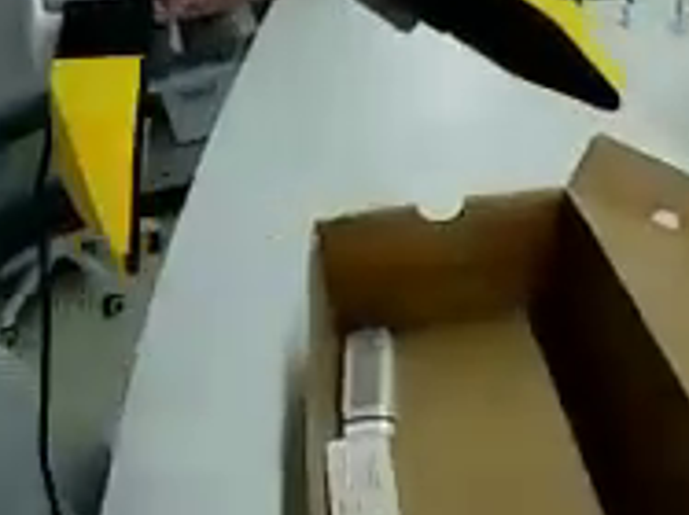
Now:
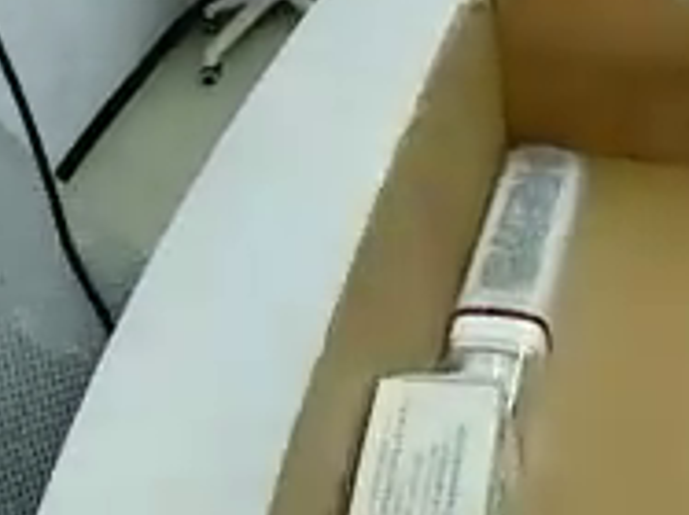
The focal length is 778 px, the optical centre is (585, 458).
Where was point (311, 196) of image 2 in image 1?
[218, 386]
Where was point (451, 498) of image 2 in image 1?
[378, 486]
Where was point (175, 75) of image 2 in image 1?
out of view
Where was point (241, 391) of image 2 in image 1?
[213, 501]
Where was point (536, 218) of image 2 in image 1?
[371, 368]
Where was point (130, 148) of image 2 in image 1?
out of view
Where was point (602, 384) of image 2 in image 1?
[430, 451]
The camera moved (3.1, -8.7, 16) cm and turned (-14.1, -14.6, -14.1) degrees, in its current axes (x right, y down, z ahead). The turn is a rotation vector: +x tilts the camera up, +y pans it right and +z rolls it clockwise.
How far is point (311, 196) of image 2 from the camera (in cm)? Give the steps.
Same point in image 1: (218, 386)
Lens distortion: too large to triangulate
Estimated depth ≈ 29.5 cm
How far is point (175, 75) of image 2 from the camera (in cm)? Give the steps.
Same point in image 1: out of view, so can't triangulate
Estimated depth ≈ 173.9 cm
